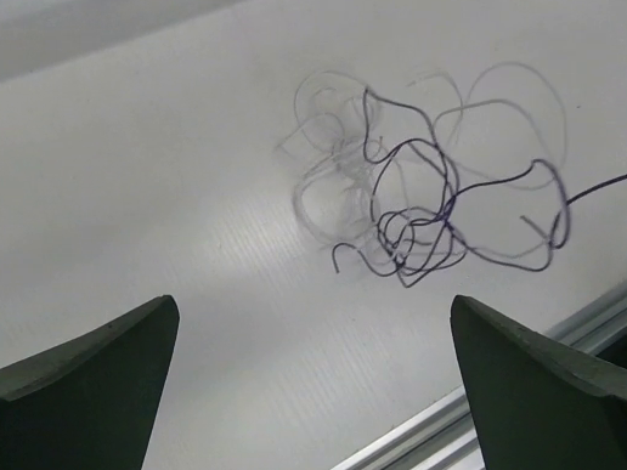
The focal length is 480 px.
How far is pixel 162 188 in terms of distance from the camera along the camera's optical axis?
374mm

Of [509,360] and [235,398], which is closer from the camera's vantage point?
[509,360]

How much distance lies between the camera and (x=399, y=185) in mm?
423

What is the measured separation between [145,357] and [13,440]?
2.03 inches

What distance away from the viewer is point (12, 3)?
0.857 feet

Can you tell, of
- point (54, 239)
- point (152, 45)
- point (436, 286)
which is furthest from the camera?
point (436, 286)

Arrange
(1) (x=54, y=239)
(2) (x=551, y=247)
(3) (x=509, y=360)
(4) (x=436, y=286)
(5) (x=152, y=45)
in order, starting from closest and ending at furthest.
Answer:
(3) (x=509, y=360)
(1) (x=54, y=239)
(5) (x=152, y=45)
(4) (x=436, y=286)
(2) (x=551, y=247)

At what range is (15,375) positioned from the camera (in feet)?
0.277

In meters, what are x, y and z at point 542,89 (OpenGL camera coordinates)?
(0.224, 0.142, -0.465)

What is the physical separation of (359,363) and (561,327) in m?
0.213

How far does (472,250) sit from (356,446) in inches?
8.02

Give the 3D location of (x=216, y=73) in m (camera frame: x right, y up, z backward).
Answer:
(-0.078, 0.130, -0.389)

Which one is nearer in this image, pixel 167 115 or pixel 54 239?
pixel 54 239

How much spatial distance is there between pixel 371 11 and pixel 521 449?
0.406m

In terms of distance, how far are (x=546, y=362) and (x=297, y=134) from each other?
0.336 meters

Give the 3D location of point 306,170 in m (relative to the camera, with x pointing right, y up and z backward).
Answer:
(-0.006, 0.054, -0.404)

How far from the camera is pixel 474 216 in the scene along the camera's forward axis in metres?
0.441

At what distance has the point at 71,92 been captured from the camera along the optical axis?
362 mm

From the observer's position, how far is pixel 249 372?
385 millimetres

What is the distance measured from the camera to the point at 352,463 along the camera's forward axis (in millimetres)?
403

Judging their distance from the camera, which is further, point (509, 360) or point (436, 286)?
point (436, 286)

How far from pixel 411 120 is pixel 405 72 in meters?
0.044

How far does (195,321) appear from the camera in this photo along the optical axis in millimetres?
376
